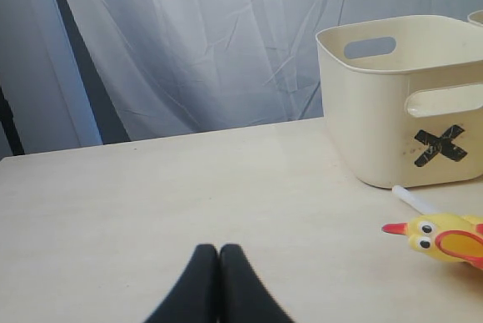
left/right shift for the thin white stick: right: 20.3 centimeters
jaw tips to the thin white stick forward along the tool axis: 31.6 centimeters
